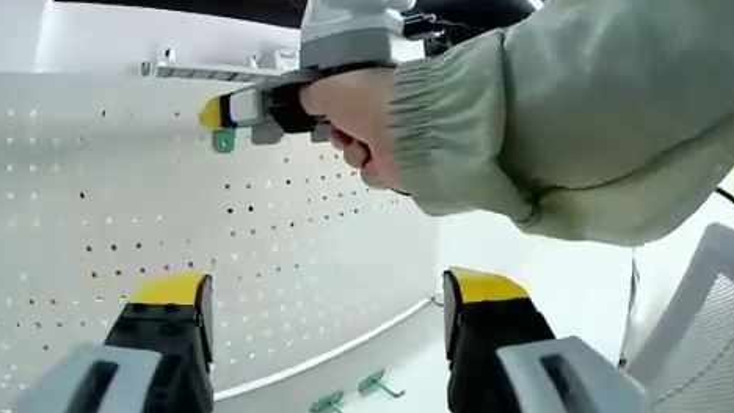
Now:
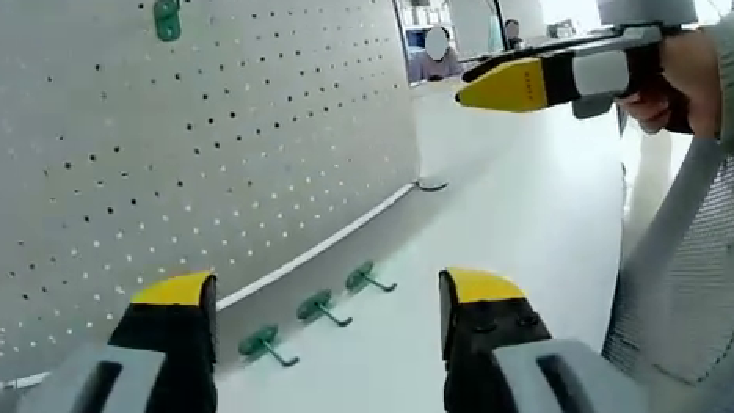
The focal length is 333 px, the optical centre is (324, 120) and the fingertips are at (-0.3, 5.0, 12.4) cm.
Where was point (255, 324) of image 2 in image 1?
out of view
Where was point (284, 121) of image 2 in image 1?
[300, 221]
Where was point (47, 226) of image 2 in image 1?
[60, 277]
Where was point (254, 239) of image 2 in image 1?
[255, 326]
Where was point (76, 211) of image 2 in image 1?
[87, 269]
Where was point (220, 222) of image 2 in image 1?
[224, 305]
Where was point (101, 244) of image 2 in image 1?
[105, 301]
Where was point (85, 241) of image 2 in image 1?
[91, 296]
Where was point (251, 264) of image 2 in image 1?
[253, 349]
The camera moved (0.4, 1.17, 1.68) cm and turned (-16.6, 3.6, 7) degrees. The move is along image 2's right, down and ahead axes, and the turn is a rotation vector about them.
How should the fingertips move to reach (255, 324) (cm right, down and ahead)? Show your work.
Same point in image 1: out of view, so can't triangulate
Depth ≈ 28.7 cm
Right of the camera ≈ -7.0 cm
Down from the camera ≈ 20.8 cm
From the fingertips = (right, down, depth) − fingertips = (-7.0, 20.8, 28.7) − (-0.3, 5.0, 12.4) = (-6.7, 15.8, 16.3) cm
Is that point where the fingertips would close? no
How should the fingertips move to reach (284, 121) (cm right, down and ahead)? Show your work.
Same point in image 1: (300, 221)
Lens distortion: small
With the camera's turn undone = (300, 221) rotated by (16.6, -3.6, -7) degrees = (287, 125)
Shift in y = 125 − 121 = 4 px, too small to triangulate
Depth ≈ 38.6 cm
Right of the camera = (x − centre x) × depth / focal length = (284 − 324) × 38.6 / 333 = -4.6 cm
Down from the camera = (y − centre y) × depth / focal length = (121 − 120) × 38.6 / 333 = 0.1 cm
From the fingertips = (right, down, depth) − fingertips = (-4.6, 0.1, 38.6) − (-0.3, 5.0, 12.4) = (-4.3, -4.9, 26.2) cm
Is that point where the fingertips would close? no
